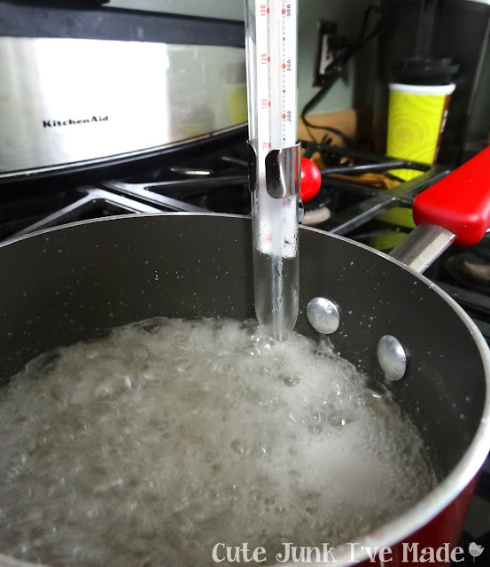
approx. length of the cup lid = 9.7 cm
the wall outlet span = 10.6 cm
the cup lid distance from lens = 113.7 cm
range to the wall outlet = 122.1 cm
